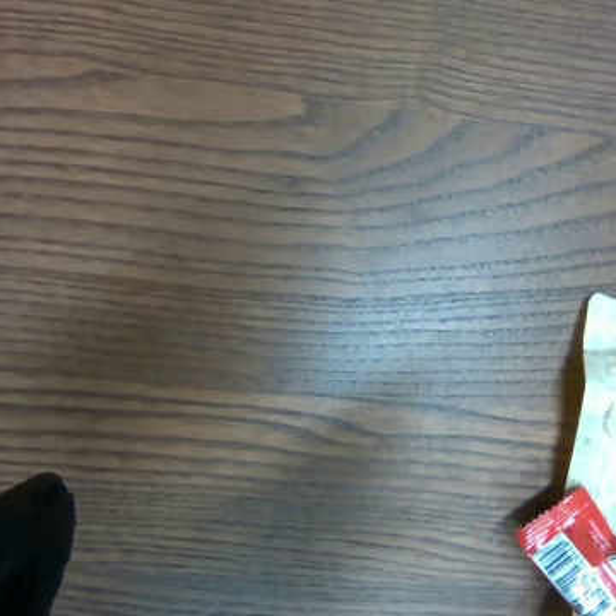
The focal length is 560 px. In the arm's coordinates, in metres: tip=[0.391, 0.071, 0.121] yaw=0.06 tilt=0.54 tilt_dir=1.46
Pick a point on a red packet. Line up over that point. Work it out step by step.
Red packet: at (570, 544)
Going straight down, the gripper lands at: (321, 418)
Offset right in the image ≈ 0.095 m
Offset up in the image ≈ -0.047 m
Image right, in the arm's axes = (cos(yaw), sin(yaw)) = (cos(0.06), sin(0.06)) = (0.998, 0.060)
Image up, in the arm's axes = (-sin(yaw), cos(yaw)) = (-0.060, 0.998)
Move = offset right × image right + offset up × image up = 0.095 × (0.998, 0.060) + (-0.047) × (-0.060, 0.998) = (0.098, -0.041) m
Target = tip + move = (0.391, 0.071) + (0.098, -0.041) = (0.489, 0.030) m
Distance to move = √(0.098² + (-0.041)²) = 0.106 m
Already lined up (within 0.02 m)? 0.106 ≥ 0.02, so no
